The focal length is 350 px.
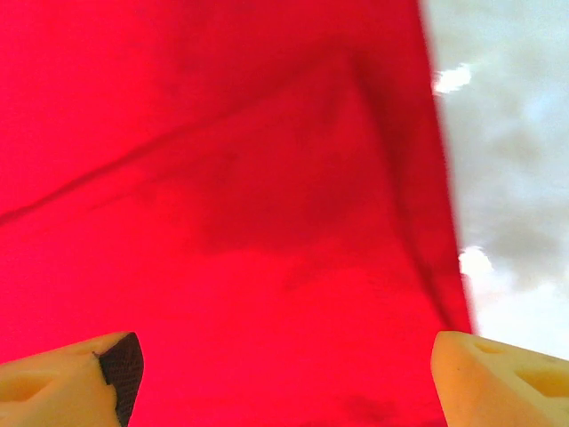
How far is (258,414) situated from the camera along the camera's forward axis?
0.474 ft

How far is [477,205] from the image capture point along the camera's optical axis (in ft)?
0.351

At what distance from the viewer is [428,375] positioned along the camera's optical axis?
4.95 inches

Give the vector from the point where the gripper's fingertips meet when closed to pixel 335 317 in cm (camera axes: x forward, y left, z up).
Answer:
(3.2, -1.8, 0.0)

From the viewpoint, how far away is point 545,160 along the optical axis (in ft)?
0.329

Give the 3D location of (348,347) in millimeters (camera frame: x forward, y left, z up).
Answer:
(128, -24, -48)

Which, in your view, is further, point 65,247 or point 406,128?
point 65,247

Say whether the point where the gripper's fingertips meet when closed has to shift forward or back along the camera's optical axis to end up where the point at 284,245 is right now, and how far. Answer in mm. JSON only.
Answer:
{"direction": "forward", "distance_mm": 27}

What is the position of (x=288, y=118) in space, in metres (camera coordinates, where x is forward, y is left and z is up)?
(0.108, -0.001, 0.030)

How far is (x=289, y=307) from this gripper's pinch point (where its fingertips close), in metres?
0.034

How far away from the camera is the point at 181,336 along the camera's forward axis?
0.139 m

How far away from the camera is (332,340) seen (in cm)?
12.8

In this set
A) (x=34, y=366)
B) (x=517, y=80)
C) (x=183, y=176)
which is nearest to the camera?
(x=34, y=366)

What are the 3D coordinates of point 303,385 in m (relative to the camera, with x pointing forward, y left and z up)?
(0.136, -0.007, -0.066)

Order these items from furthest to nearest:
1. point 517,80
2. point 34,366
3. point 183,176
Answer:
point 183,176 → point 517,80 → point 34,366

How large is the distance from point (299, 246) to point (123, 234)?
66 millimetres

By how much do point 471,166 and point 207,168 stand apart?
0.271 feet

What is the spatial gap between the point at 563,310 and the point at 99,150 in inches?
6.47

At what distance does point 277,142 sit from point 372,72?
3.4 cm

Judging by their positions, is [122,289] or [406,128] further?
[122,289]

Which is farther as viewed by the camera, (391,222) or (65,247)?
(65,247)

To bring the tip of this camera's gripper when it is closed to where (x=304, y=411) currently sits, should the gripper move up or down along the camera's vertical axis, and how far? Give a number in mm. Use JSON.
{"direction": "down", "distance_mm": 43}

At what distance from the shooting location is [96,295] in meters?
0.140

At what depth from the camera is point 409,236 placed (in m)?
0.112

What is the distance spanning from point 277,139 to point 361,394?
3.93 inches

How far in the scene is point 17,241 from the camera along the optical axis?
5.47 inches

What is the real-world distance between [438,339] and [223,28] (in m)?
0.106
